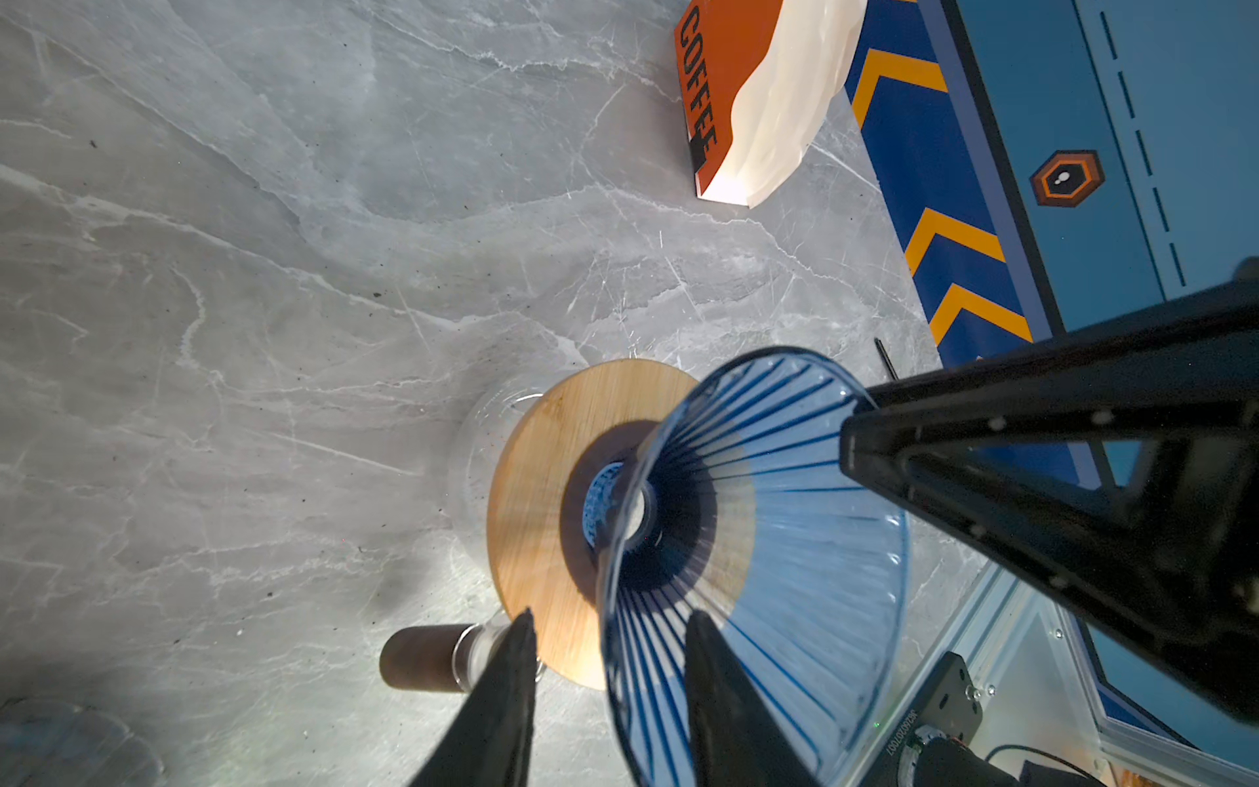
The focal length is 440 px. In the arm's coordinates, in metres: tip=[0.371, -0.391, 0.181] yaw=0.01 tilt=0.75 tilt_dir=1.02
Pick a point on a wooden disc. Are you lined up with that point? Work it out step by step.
Wooden disc: pixel (592, 419)
Where the gripper would land if lowered vertically: (546, 589)
Offset right in the picture ≈ 0.014 m
Offset up in the picture ≈ 0.048 m
Picture right, in the arm's axes = (cos(yaw), sin(yaw)) = (cos(0.01), sin(0.01)) = (1.000, 0.010)
Picture up, in the arm's axes = (-sin(yaw), cos(yaw)) = (-0.010, 1.000)
Move = offset right × picture right + offset up × picture up = 0.014 × (1.000, 0.010) + 0.048 × (-0.010, 1.000) = (0.014, 0.048) m
New position = tip + move = (0.371, -0.391) + (0.014, 0.048) = (0.385, -0.343) m
Distance to move = √(0.014² + 0.048²) = 0.050 m
Lined up (within 0.02 m)? 0.050 ≥ 0.02, so no
